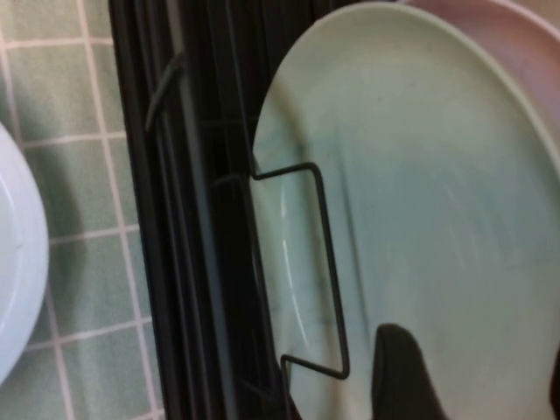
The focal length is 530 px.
I'd like the distance from the camera to pixel (91, 262). (Unit: meters)
0.265 m.
Quick one: depth of pixel (26, 54) (meters)?
0.259 m.
How far from pixel (43, 164) is pixel (26, 54) (meters)?
0.054 m.
